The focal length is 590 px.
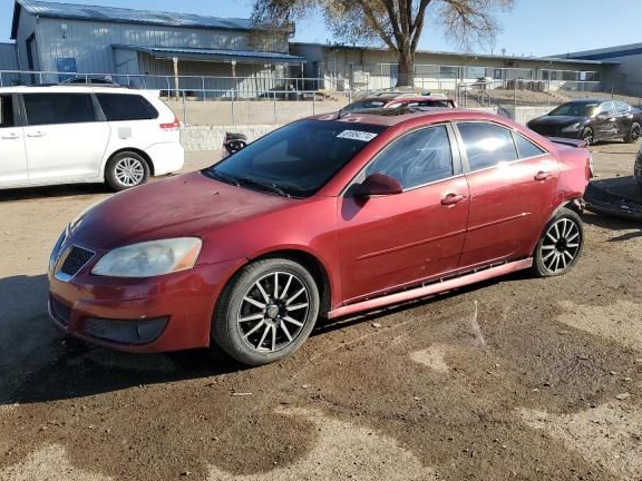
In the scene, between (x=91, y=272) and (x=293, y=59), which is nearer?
(x=91, y=272)

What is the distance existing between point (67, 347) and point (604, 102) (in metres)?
18.5

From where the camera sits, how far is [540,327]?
4331mm

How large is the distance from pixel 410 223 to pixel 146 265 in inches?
71.4

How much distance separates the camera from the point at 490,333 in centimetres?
422

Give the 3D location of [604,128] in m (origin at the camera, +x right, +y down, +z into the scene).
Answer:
(8.77, -3.46, 18.05)

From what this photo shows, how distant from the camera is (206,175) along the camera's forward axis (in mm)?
4725

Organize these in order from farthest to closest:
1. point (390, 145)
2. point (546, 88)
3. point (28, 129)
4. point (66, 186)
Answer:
1. point (546, 88)
2. point (66, 186)
3. point (28, 129)
4. point (390, 145)

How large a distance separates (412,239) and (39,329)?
2.79 meters

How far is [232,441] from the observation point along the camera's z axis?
294 cm

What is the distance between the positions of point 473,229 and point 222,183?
194cm

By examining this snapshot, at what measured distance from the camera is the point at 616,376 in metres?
3.61

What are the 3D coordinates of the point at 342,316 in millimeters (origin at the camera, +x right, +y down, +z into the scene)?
(156, 547, 4224)

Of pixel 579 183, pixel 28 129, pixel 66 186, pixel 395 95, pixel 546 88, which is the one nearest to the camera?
pixel 579 183

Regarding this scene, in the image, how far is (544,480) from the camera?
8.71ft

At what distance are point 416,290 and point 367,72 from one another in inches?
1446

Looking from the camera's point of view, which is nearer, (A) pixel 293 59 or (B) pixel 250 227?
(B) pixel 250 227

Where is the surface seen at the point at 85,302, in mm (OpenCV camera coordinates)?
(-1353, 355, 3392)

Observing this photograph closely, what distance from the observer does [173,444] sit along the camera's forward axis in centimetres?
292

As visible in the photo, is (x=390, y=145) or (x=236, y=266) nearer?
(x=236, y=266)

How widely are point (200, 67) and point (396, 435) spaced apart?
112 ft

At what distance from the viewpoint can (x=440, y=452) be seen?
2848 millimetres

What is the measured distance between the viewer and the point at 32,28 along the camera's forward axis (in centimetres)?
3243
